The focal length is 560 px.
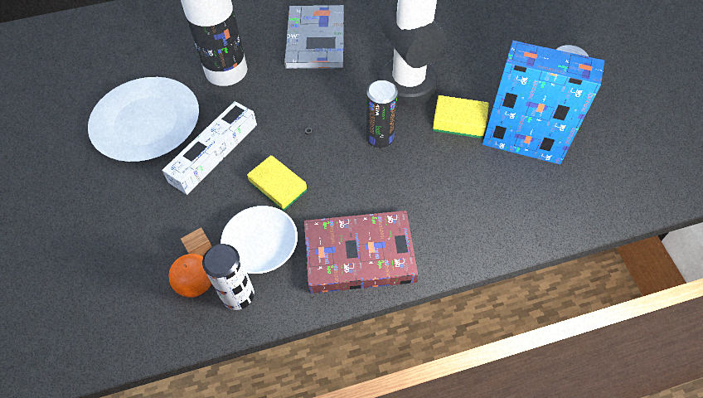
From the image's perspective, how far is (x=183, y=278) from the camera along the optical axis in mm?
865

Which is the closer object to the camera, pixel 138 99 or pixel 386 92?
pixel 386 92

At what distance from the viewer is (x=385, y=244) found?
922mm

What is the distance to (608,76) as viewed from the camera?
1.151 meters

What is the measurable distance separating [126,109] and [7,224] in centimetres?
30.3

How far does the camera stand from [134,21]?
1267 mm

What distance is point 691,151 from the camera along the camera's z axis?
1047 millimetres

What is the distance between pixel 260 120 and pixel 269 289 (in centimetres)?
35.9

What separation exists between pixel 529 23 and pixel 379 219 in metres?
0.616

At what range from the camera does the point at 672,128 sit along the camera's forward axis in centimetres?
107.6

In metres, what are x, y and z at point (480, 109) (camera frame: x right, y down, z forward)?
(0.244, -0.170, 1.065)

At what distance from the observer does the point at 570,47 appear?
40.36 inches

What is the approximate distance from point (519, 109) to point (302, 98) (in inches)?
16.80

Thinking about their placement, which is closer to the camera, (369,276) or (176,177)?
(369,276)

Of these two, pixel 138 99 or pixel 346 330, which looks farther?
pixel 346 330

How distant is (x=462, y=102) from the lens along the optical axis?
3.525ft

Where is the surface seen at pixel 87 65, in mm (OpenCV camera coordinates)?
(-560, -282, 1194)
